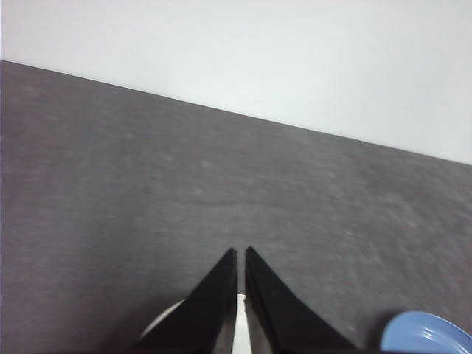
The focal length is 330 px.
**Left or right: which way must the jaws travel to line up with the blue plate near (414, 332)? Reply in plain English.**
The blue plate near (414, 332) is positioned to the gripper's right.

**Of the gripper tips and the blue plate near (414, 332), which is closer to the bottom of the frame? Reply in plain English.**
The blue plate near (414, 332) is closer to the bottom edge than the gripper tips.

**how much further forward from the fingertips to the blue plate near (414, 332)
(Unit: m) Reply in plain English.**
The along-axis distance from the fingertips to the blue plate near (414, 332) works out to 0.241 m.

